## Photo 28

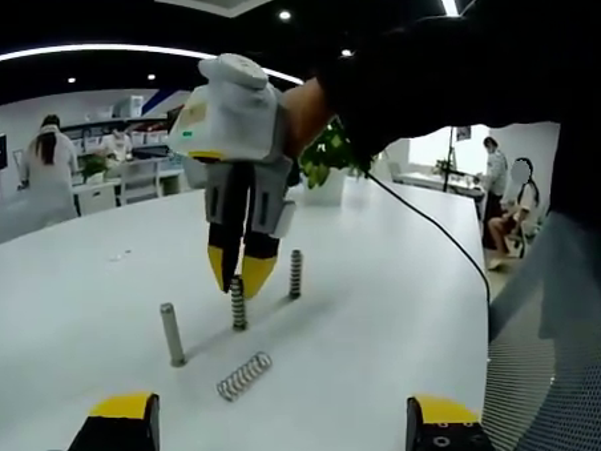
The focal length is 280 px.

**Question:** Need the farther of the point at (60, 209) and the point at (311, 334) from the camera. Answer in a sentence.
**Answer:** For the point at (60, 209) versus the point at (311, 334), the deeper object is the point at (60, 209).

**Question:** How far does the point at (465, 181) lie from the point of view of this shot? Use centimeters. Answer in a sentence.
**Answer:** The depth of the point at (465, 181) is 345.3 centimetres.

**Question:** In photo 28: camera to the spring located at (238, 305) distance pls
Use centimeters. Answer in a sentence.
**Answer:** The photo places the spring located at (238, 305) at a depth of 25.8 centimetres.

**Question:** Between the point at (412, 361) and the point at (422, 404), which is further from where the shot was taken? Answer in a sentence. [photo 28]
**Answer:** Comparing the point at (412, 361) and the point at (422, 404), the more distant object is the point at (412, 361).

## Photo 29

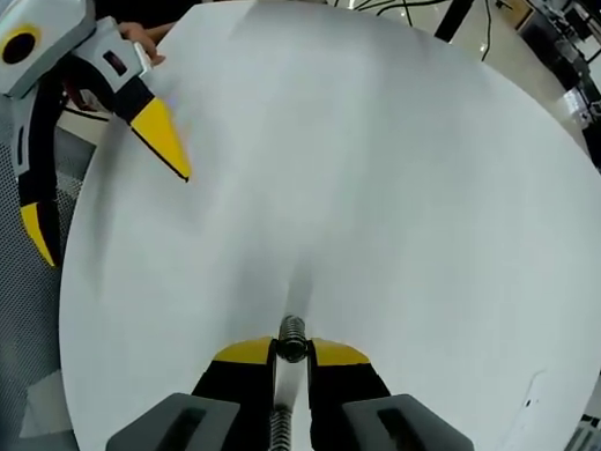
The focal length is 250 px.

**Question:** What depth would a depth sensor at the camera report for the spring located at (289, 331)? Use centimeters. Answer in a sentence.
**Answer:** The spring located at (289, 331) lies at roughly 12.8 centimetres from the camera.

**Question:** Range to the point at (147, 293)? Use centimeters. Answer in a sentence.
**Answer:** In camera coordinates, the point at (147, 293) has a depth of 16.6 centimetres.

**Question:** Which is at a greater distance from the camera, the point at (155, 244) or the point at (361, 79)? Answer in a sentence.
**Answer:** Comparing how far the point at (155, 244) and the point at (361, 79) are from the camera, the farther is the point at (361, 79).

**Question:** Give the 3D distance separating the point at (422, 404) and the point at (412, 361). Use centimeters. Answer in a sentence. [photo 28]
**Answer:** The direct distance between the point at (422, 404) and the point at (412, 361) works out to 15.8 centimetres.

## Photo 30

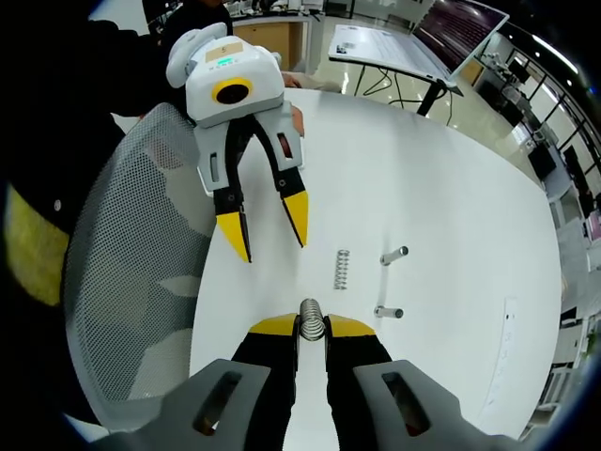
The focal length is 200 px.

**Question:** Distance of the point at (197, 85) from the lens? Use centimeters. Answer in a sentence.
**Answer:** Along the camera's viewing axis, the point at (197, 85) is 8.5 centimetres out.

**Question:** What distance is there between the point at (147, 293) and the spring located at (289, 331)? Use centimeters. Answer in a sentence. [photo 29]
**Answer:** The spring located at (289, 331) lies at a distance from the point at (147, 293) of about 12.5 centimetres.

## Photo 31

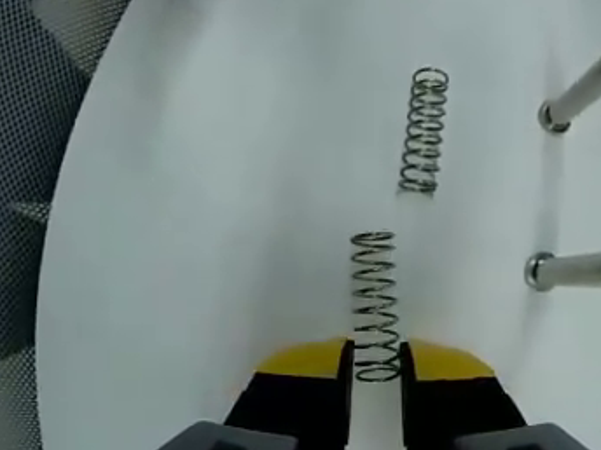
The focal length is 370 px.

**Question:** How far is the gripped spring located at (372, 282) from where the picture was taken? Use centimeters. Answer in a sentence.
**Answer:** From where the picture was taken, the gripped spring located at (372, 282) is about 14.5 centimetres away.

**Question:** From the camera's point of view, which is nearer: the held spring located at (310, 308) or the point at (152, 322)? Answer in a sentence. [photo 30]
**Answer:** Between the held spring located at (310, 308) and the point at (152, 322), the lens is nearest to the held spring located at (310, 308).

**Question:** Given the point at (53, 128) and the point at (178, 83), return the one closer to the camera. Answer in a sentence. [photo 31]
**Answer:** In the depth comparison of the point at (53, 128) and the point at (178, 83), the closer one is the point at (178, 83).

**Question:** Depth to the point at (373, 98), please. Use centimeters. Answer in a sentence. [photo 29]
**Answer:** The range from the camera to the point at (373, 98) is 21.2 centimetres.

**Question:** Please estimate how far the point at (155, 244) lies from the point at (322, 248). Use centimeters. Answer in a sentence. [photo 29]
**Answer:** distance from the point at (155, 244) to the point at (322, 248) is roughly 13.4 centimetres

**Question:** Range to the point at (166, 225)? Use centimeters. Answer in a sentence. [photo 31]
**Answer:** As far as I can tell, the point at (166, 225) is 16.3 centimetres from the camera.

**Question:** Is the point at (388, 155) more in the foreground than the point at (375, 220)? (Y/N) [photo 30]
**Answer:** N

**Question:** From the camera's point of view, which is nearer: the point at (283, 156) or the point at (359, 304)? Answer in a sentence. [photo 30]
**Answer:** The nearer to the camera, of the point at (283, 156) and the point at (359, 304), is the point at (283, 156).

